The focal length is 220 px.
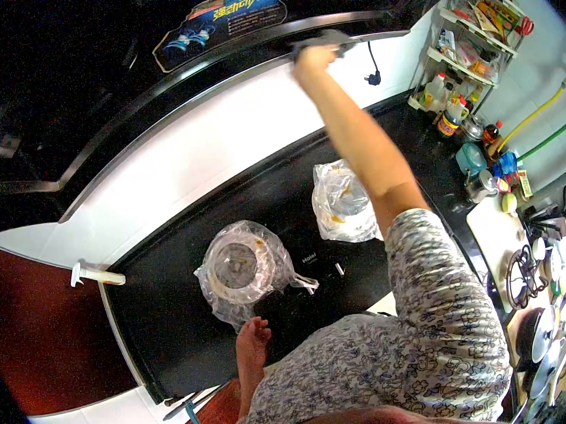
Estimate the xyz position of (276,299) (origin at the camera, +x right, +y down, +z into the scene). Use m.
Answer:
(-0.021, 0.278, 0.649)

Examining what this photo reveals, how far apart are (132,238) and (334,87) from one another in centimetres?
79.8

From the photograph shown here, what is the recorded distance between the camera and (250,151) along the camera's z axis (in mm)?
664

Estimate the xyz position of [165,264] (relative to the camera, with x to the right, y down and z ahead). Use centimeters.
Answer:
(-48.4, 21.4, 77.8)

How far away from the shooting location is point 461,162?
66.3 centimetres

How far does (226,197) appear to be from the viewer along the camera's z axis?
0.749 m

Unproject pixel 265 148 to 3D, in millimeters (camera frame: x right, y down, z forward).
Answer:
(-56, -203, 677)

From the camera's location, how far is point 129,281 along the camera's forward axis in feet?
2.424

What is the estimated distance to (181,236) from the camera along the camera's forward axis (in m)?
0.761

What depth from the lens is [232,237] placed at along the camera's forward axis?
2.203 ft

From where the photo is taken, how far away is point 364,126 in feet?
0.822

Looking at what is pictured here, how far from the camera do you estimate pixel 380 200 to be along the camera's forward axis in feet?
0.838

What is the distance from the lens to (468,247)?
1.940ft

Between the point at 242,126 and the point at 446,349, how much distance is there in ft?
2.105
